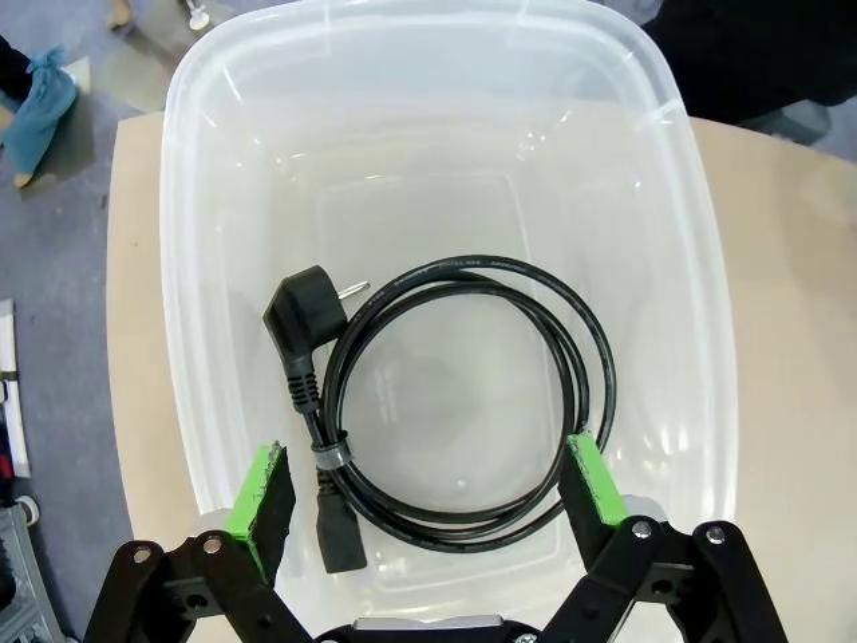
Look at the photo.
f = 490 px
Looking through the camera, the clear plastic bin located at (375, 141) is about 25 cm away.
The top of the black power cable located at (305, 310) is 5 cm above the table.
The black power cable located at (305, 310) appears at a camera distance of 22 cm.
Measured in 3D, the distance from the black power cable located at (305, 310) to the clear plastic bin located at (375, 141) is 11 cm.
